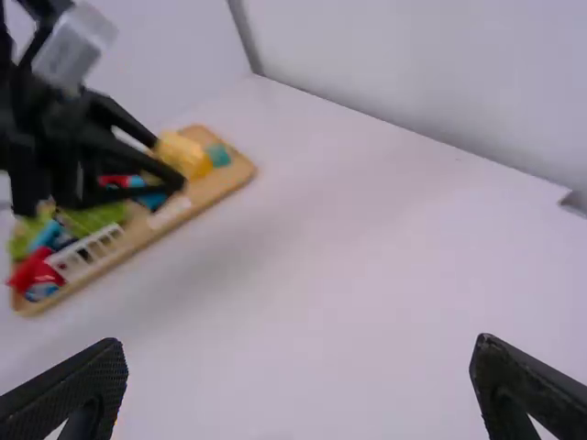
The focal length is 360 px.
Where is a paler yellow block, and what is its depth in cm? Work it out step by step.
Location: (182, 153)
Endpoints: (175, 167), (194, 141)
Span in the image = √((194 − 175)² + (167 − 141)²) = 32 px
Actual span ≈ 2.6 cm
Depth = focal length × actual span ÷ span in the image = 360 × 2.6 ÷ 32 = 29.2 cm
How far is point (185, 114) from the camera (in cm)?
79.8
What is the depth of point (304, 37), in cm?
65.1
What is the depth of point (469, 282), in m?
0.330
